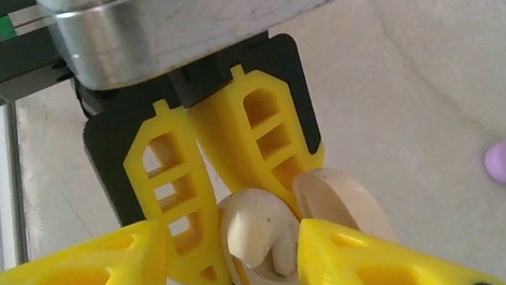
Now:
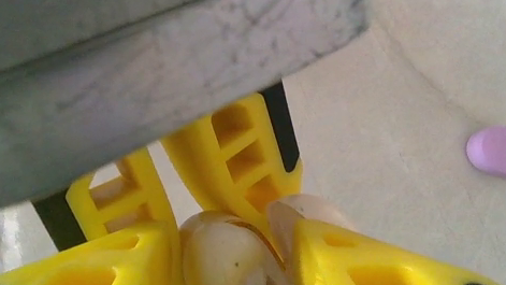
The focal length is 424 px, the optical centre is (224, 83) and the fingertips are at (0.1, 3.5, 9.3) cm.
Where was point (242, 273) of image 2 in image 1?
[273, 229]
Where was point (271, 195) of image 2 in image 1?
[296, 171]
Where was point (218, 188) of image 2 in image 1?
[250, 164]
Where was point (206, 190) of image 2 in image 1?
[237, 173]
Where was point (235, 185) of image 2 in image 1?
[265, 162]
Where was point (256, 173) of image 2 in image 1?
[283, 153]
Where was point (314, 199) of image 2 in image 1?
[337, 171]
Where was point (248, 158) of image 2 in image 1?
[276, 142]
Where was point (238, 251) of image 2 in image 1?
[269, 209]
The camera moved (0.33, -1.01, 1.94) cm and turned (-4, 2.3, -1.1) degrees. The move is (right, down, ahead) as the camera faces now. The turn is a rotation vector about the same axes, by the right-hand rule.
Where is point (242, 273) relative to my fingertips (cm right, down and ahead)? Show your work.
In image 1: (273, 229)
Lens distortion: small
With the camera's turn undone = (273, 229) rotated by (4, -2.3, 1.1) degrees = (253, 197)
Parallax in y = 197 - 273 = -76 px
Pixels from centre = 197 - 83 = 114 px
Depth = (focal length * move down - pixels from centre * move ahead) / parallax = (424 * (-1.01) - 114 * 1.94) / (-76) = (-428.24 - 221.16) / (-76) = -649.4 / (-76) = 8.5 cm
Right of the camera = (x - centre x) * depth / focal length = (242 - 224) * 8.5 / 424 = 0.4 cm
Down from the camera = (y - centre y) * depth / focal length = (273 - 83) * 8.5 / 424 = 3.8 cm
From the fingertips = (right, down, depth) - fingertips = (0.4, 3.8, 8.5) - (0.1, 3.5, 9.3) = (0.3, 0.3, -0.8) cm
Between the fingers? yes
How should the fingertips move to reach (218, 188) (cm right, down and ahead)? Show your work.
In image 1: (250, 164)
Lens distortion: small
With the camera's turn undone = (250, 164) rotated by (4, -2.3, 1.1) degrees = (231, 134)
Parallax in y = 134 - 188 = -54 px
Pixels from centre = 134 - 83 = 51 px
Depth = (focal length * move down - pixels from centre * move ahead) / parallax = (424 * (-1.01) - 51 * 1.94) / (-54) = (-428.24 - 98.94) / (-54) = -527.18 / (-54) = 9.8 cm
Right of the camera = (x - centre x) * depth / focal length = (218 - 224) * 9.8 / 424 = -0.1 cm
Down from the camera = (y - centre y) * depth / focal length = (188 - 83) * 9.8 / 424 = 2.4 cm
From the fingertips = (right, down, depth) - fingertips = (-0.1, 2.4, 9.8) - (0.1, 3.5, 9.3) = (-0.2, -1.1, 0.5) cm
Between the fingers? maybe
